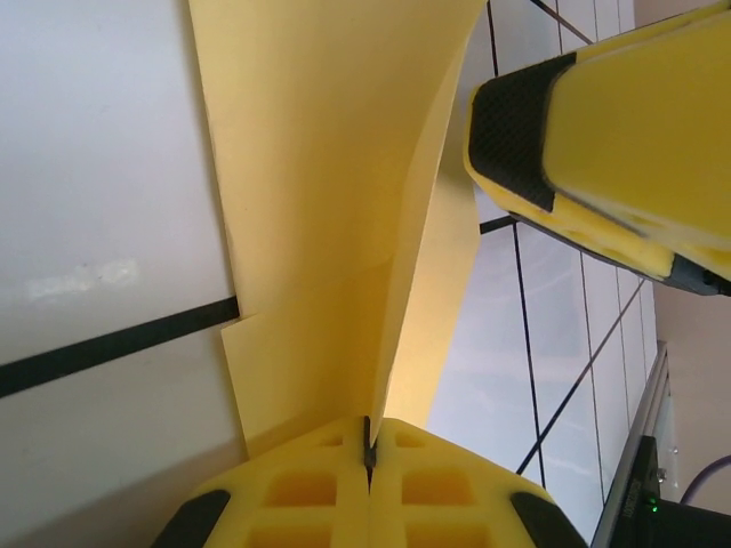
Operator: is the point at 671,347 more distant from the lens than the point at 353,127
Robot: yes
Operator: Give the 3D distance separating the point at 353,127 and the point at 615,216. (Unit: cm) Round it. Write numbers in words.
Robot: six centimetres
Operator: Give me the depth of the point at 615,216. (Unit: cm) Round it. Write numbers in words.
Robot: seven centimetres
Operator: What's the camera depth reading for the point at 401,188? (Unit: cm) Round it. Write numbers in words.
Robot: eleven centimetres
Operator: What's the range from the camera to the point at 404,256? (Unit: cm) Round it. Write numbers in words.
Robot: eleven centimetres
